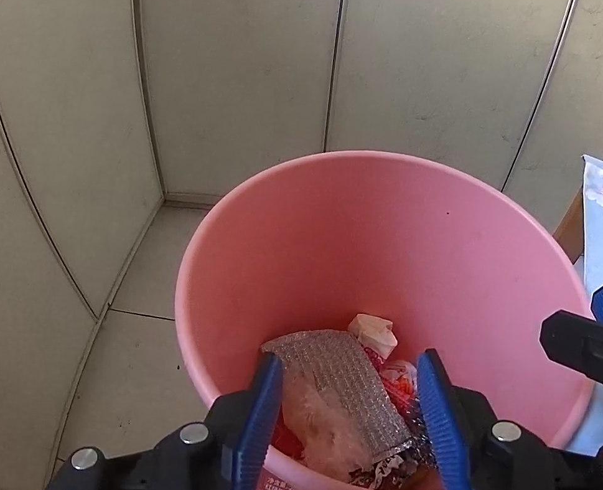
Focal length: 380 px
Please give distance of the spot at pixel (565,483) from the spot at pixel (299,203).
[A] 12.6 centimetres
[B] 22.5 centimetres
[C] 40.1 centimetres
=> [B]
Is it the spot at pixel (256,19) or the spot at pixel (299,203) that's closer to the camera?
[A] the spot at pixel (299,203)
[B] the spot at pixel (256,19)
=> [A]
I want to know how far the spot at pixel (567,159) is from the camera.
[A] 66.9 centimetres
[B] 131.8 centimetres
=> [A]
